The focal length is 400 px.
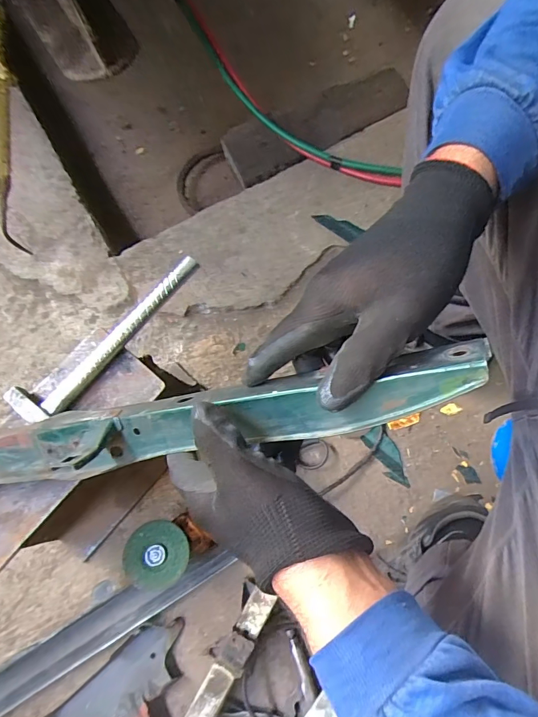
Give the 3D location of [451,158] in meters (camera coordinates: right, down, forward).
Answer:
(0.106, -0.113, 0.231)

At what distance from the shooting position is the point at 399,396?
24.1 centimetres

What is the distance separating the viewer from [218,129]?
1.052 metres

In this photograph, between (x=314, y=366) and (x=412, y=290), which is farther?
(x=314, y=366)

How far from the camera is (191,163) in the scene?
38.64 inches

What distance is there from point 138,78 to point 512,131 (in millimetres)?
1126

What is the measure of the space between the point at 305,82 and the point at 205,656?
1.196 m

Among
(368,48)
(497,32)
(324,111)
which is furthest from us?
(368,48)

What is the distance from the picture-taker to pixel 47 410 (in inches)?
19.88

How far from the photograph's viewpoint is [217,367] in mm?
779

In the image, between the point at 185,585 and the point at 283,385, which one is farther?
the point at 185,585

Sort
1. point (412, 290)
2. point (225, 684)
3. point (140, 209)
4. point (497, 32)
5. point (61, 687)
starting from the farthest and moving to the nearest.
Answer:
1. point (140, 209)
2. point (61, 687)
3. point (225, 684)
4. point (497, 32)
5. point (412, 290)

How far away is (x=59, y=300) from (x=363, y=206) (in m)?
0.628

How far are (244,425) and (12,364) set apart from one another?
27.06 inches

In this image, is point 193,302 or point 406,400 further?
point 193,302

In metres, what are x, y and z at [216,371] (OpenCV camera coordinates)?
(-0.093, 0.029, 0.777)

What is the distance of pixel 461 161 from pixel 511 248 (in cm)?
15.6

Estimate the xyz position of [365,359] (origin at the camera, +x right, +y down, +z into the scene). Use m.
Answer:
(0.057, 0.001, 0.229)

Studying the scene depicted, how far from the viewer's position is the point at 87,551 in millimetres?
705

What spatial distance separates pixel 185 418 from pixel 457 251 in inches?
8.78

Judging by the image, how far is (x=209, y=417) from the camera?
267 mm

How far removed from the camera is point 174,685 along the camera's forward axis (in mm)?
627

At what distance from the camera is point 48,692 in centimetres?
64.6
